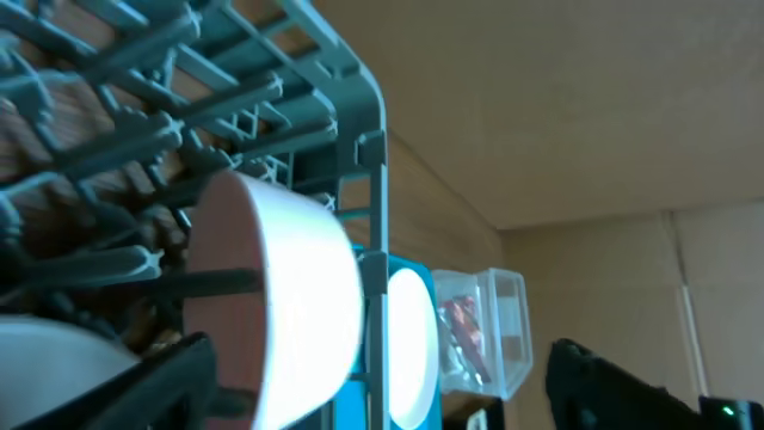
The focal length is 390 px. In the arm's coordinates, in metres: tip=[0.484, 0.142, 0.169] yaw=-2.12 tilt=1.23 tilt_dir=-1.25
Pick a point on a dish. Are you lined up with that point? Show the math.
Dish: pixel (275, 298)
Where the gripper would land, going straight down: (98, 350)
Error right in the image ≈ 0.014 m
Error up in the image ≈ 0.018 m
Image right, in the arm's axes = (cos(yaw), sin(yaw)) = (cos(-2.12), sin(-2.12)) = (-0.522, -0.853)
Image up, in the arm's axes = (-sin(yaw), cos(yaw)) = (0.853, -0.522)
Move = error right * image right + error up * image up = 0.014 * (-0.522, -0.853) + 0.018 * (0.853, -0.522) = (0.008, -0.021) m
Target = tip + move = (0.484, 0.142) + (0.008, -0.021) = (0.492, 0.121) m
Length of the move = sqrt(0.008^2 + (-0.021)^2) = 0.022 m
Lined up (within 0.02 m)? 0.022 >= 0.02, so no
